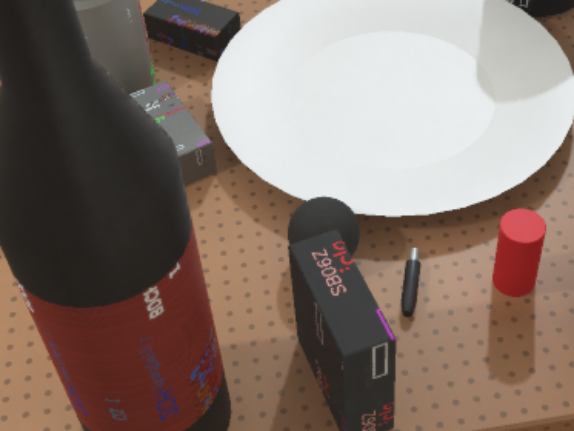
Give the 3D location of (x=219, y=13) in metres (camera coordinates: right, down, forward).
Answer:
(-0.050, -0.150, 0.705)

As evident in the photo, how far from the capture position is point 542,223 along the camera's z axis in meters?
0.519

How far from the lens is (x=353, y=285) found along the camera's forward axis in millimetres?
458

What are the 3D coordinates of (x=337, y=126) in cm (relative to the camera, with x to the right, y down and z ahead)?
(3.5, -6.0, 64.6)

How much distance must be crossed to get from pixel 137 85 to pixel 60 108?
1.116 feet

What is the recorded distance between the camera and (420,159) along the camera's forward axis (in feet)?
2.036

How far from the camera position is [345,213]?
1.801 feet

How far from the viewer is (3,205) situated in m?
0.352

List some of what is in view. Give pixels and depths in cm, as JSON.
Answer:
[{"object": "box", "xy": [191, 25], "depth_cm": 69.7}, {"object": "plate", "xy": [394, 94], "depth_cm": 66.4}]

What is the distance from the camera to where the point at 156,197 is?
36.0 centimetres

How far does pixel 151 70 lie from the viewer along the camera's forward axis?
2.219 feet

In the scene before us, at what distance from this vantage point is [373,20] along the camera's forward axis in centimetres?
71.5
